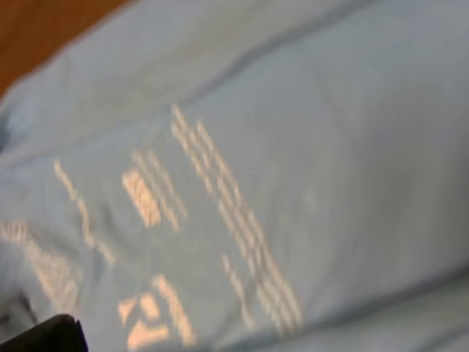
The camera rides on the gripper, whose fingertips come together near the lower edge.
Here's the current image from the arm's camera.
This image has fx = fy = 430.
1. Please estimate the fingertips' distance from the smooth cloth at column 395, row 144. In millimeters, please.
170 mm
